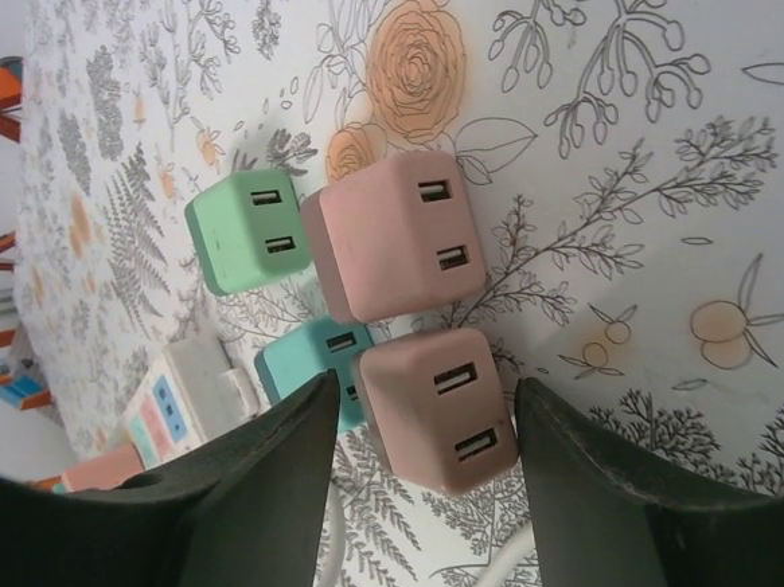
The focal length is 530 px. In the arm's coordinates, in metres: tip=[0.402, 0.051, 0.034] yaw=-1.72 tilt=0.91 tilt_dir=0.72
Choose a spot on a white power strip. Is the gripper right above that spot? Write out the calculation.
White power strip: pixel (192, 396)
Going straight down, the gripper lands at: (426, 388)
Error right in the picture ≈ -0.160 m
Error up in the picture ≈ -0.057 m
Picture right, in the arm's axes = (cos(yaw), sin(yaw)) = (cos(-1.72), sin(-1.72)) = (-0.149, -0.989)
Picture up, in the arm's axes = (-sin(yaw), cos(yaw)) = (0.989, -0.149)
Move = error right * picture right + error up * picture up = -0.160 * (-0.149, -0.989) + (-0.057) * (0.989, -0.149) = (-0.033, 0.167) m
Goal = tip + move = (0.402, 0.051) + (-0.033, 0.167) = (0.369, 0.218) m
Length of the move = sqrt((-0.033)^2 + 0.167^2) = 0.170 m
Lined up (within 0.02 m)? 0.170 >= 0.02, so no
